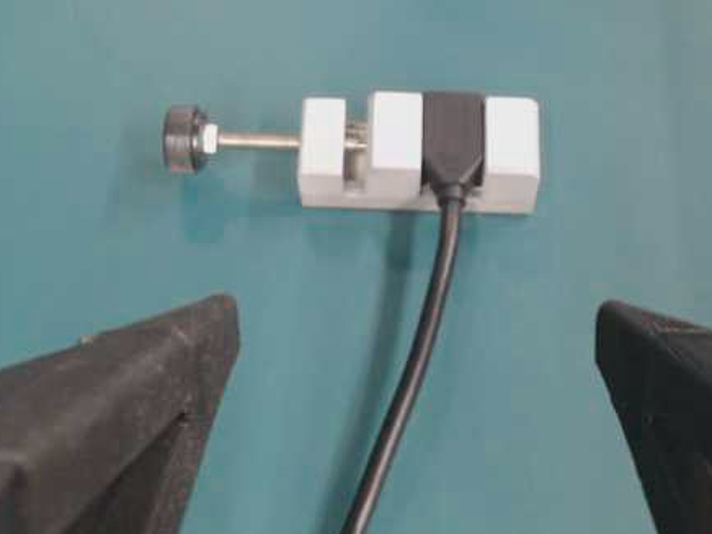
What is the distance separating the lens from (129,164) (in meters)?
0.307

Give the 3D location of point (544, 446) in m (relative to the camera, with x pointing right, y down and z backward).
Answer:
(0.049, 0.047, -0.269)

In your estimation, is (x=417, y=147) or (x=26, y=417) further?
(x=417, y=147)

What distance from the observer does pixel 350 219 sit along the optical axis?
0.299 metres

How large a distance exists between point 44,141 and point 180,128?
5.3 cm

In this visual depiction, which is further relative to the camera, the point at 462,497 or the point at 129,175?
the point at 129,175

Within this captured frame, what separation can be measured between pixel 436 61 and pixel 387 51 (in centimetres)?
1.6

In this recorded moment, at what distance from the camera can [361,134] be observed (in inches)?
11.84

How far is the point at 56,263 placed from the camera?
293 millimetres

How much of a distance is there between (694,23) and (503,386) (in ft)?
0.463

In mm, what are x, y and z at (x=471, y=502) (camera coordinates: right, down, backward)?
(29, 60, -263)

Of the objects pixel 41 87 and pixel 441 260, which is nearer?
pixel 441 260

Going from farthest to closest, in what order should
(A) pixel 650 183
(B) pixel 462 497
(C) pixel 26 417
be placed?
(A) pixel 650 183 → (B) pixel 462 497 → (C) pixel 26 417

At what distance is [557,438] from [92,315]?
13.0 centimetres

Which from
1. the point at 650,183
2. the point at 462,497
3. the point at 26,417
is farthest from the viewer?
the point at 650,183

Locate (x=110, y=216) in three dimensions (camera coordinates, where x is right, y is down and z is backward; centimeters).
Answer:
(-7.0, -1.5, -30.0)

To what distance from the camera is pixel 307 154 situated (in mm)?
283

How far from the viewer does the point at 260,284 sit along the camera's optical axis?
29.0 centimetres

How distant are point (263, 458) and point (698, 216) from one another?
5.59 inches

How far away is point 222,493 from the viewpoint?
0.265 meters

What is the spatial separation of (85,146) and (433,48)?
0.111 m

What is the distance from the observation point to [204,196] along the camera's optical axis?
302 mm

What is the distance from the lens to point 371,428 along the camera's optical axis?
272mm
